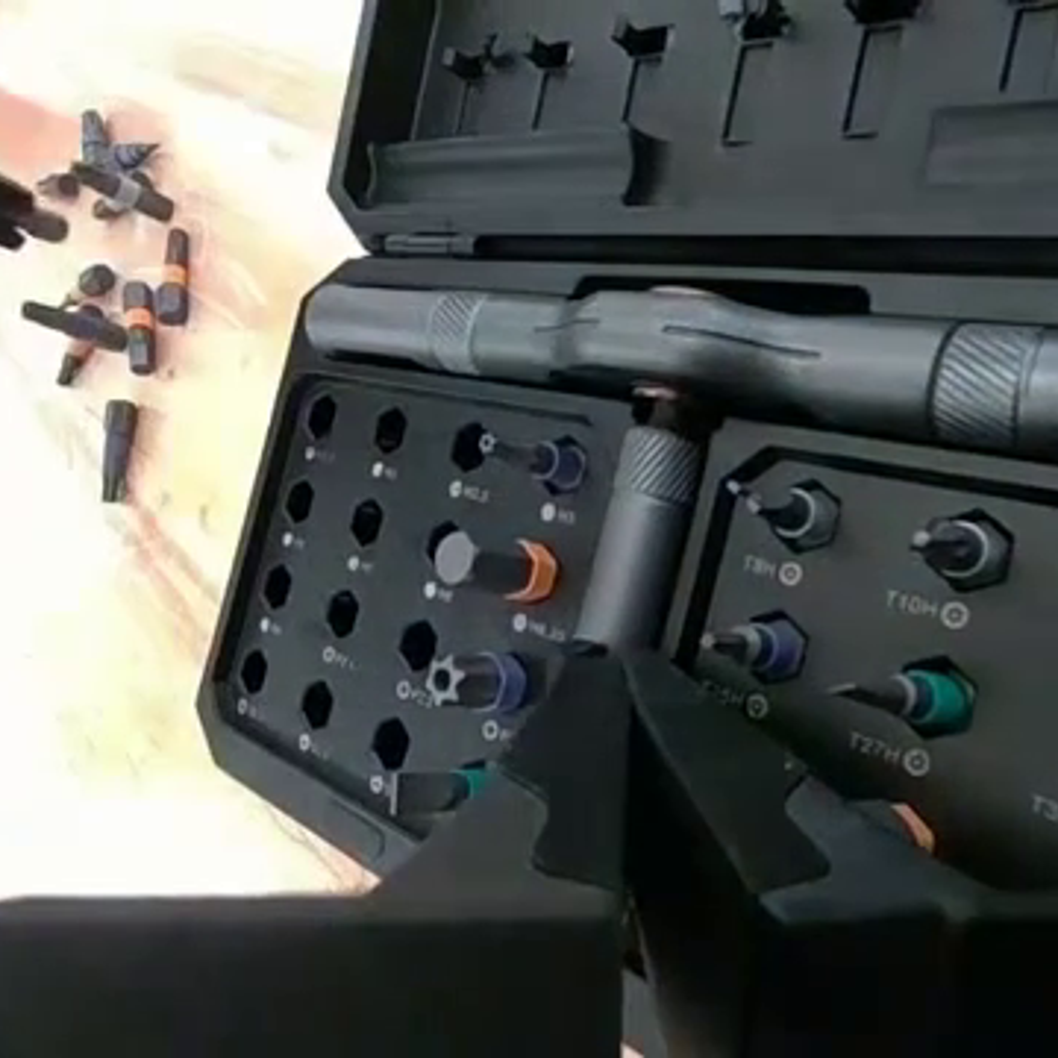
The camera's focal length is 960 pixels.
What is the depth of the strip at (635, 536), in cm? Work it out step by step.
True size ≈ 1.0 cm
Edge pixels: (603, 528), (683, 548)
Size in the image = √((683 - 603)² + (548 - 528)²) = 82 px
Depth = focal length · true size / size in the image = 960 · 1.0 / 82 = 11.7 cm
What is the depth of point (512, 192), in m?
0.15
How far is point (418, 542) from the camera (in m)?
0.15
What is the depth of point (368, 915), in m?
0.04
